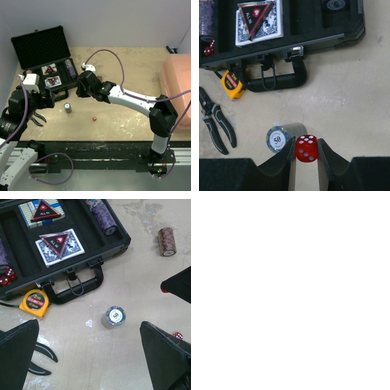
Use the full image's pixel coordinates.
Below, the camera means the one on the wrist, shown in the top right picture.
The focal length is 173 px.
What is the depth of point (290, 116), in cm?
31.8
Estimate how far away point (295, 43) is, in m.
0.262
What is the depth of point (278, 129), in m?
0.250
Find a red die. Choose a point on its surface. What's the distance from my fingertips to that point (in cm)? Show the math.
Where the fingertips would meet: at (307, 140), depth ≈ 14.6 cm
Red die: at (307, 150), depth ≈ 13.1 cm
Ahead = object depth - fingertip depth = 13.1 - 14.6 = -1.5 cm
Right of the fingertips ≈ 0.0 cm
Down from the fingertips ≈ 0.4 cm
Straight-line distance = √(ahead² + right² + down²) = √((-1.5)² + 0.0² + 0.4²) = 1.6 cm
